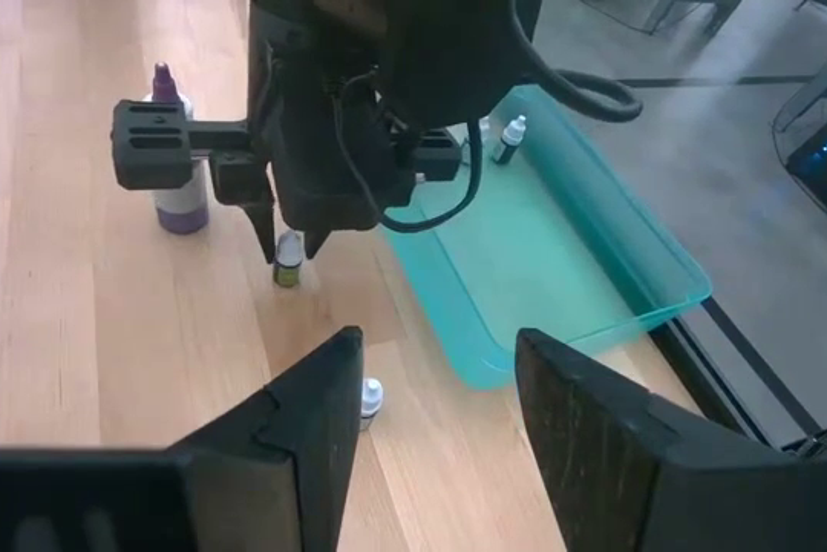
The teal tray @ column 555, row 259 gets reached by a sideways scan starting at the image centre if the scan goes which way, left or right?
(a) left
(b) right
b
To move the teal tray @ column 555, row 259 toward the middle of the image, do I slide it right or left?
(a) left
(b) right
a
